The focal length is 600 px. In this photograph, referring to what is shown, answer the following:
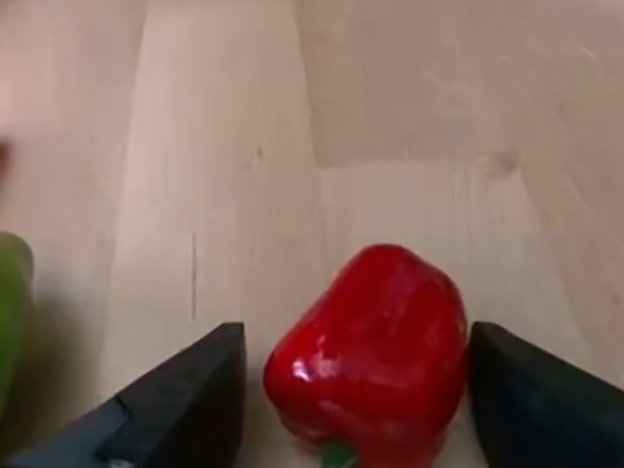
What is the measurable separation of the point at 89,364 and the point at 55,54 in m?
0.11

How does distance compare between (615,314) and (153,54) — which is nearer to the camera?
(615,314)

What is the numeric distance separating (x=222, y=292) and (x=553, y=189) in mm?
78

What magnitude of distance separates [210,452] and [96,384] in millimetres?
44

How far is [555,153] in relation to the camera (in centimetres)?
14.3

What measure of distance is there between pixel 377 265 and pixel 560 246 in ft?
0.16

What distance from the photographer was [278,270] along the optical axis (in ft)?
0.41

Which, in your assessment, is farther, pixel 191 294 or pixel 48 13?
pixel 48 13

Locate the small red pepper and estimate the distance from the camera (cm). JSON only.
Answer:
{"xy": [367, 356], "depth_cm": 9.0}

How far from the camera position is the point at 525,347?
0.309 ft

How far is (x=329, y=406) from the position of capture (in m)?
0.09

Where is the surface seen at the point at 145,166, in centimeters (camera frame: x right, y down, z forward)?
(-4.1, -1.7, 14.7)

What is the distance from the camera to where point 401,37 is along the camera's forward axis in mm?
173

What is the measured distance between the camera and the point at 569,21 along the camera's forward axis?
6.87 inches

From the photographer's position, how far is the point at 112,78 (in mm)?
169

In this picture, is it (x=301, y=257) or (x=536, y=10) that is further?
(x=536, y=10)

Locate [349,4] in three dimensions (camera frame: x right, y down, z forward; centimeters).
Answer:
(1.1, -7.1, 18.5)

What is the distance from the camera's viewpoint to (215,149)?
0.15m
